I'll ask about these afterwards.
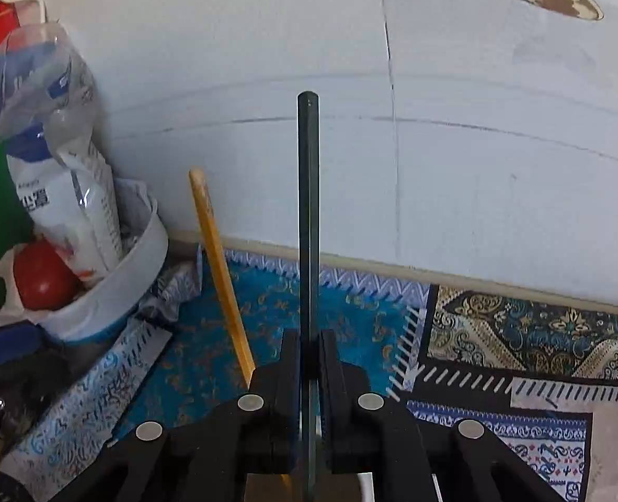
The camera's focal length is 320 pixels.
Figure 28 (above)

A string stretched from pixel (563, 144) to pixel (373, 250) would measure 6.9 in.
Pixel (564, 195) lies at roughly 6.4 in from the camera.
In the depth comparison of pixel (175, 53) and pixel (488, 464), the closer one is pixel (488, 464).
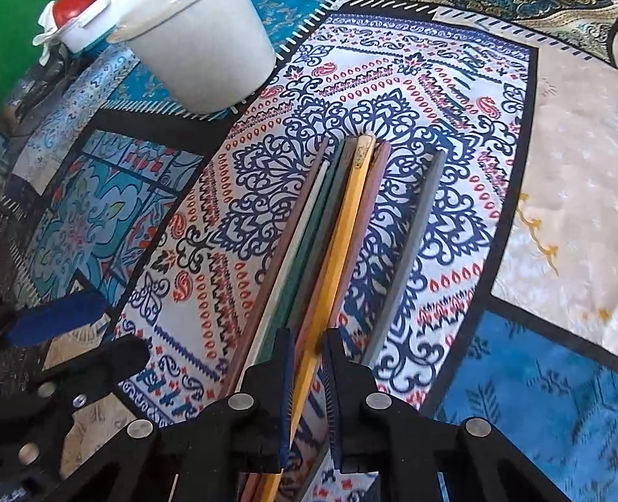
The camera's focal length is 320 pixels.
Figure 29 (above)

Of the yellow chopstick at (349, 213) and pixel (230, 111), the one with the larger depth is pixel (230, 111).
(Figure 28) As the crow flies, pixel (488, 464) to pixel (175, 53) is 11.5 in.
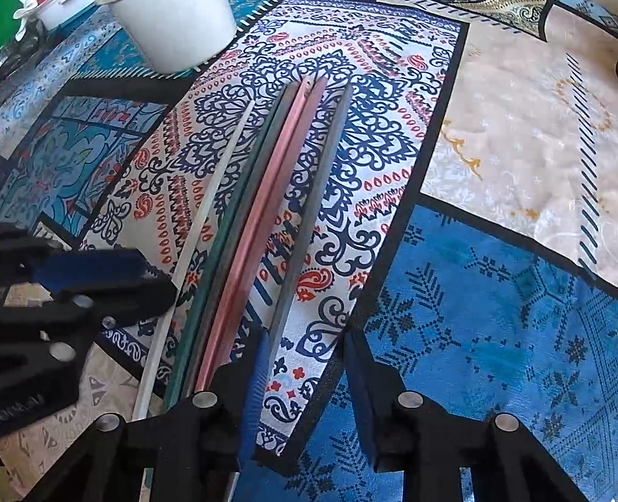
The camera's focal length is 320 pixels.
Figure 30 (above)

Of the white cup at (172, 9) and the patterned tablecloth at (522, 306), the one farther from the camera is the white cup.
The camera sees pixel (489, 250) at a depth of 5.3 in.
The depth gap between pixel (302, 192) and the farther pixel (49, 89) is 4.9 in.
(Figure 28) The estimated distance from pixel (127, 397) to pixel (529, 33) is 16.6 in.
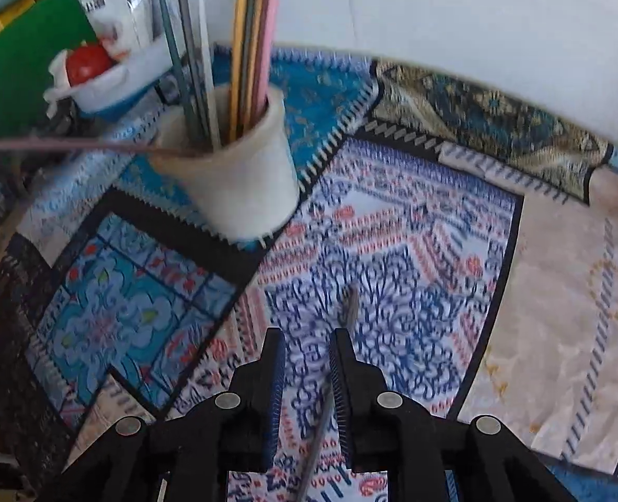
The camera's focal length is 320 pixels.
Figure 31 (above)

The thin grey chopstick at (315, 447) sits 6.9 in from the camera.
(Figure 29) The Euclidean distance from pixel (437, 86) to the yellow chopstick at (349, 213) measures 4.1 in.
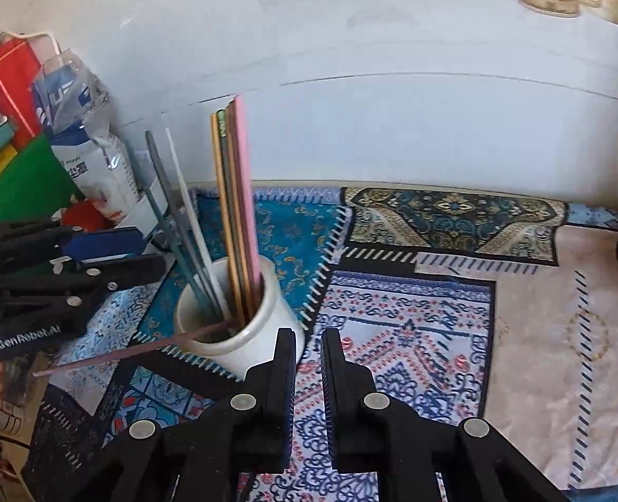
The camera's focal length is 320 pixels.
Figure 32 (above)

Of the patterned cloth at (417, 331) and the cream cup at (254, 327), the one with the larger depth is the patterned cloth.
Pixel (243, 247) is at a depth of 10.0 in.
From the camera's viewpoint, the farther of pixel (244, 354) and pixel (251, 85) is pixel (251, 85).
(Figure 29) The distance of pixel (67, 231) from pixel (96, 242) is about 2.3 in.
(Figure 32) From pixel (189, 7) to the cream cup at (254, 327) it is 12.4 in.
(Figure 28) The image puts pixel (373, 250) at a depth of 10.6 in.
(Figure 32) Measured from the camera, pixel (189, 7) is 9.6 in away.
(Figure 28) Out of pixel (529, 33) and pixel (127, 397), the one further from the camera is pixel (127, 397).
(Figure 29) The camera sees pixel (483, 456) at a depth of 2.1 in.
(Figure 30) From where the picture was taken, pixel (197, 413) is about 2.8 in away.
